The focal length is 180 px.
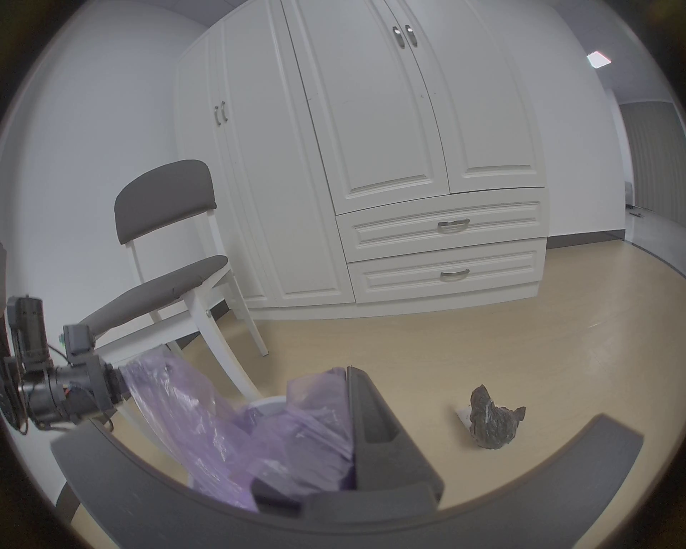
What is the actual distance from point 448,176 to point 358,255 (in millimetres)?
417

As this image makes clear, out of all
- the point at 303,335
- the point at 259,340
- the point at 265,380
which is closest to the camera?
the point at 265,380

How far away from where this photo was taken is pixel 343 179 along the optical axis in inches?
23.38

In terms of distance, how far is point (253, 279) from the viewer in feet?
2.879

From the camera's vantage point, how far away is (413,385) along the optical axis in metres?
0.444

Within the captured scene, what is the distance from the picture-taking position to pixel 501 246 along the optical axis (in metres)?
0.532

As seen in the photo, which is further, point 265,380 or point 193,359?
point 193,359

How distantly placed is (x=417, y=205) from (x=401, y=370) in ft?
1.711

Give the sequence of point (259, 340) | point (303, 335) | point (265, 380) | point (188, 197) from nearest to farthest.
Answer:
point (188, 197) → point (265, 380) → point (259, 340) → point (303, 335)

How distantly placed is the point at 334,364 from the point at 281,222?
1.899 feet

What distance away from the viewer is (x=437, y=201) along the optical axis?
539 mm

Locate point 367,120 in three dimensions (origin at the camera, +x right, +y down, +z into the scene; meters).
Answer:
(0.079, -0.510, 0.494)

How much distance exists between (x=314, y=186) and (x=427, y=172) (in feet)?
1.285

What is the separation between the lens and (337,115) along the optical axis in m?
0.504

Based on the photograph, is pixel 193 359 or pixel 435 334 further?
pixel 193 359

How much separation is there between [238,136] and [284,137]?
0.240m

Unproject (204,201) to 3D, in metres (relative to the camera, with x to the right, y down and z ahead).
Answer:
(-0.449, -0.241, 0.483)

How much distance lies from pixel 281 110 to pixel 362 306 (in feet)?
2.826

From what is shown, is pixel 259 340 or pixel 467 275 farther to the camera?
pixel 259 340

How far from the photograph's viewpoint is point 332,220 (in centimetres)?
66.0

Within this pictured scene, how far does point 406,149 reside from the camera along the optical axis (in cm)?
50.7

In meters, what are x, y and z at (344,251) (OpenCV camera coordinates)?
(0.003, -0.091, 0.698)

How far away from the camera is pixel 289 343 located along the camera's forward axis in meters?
0.750
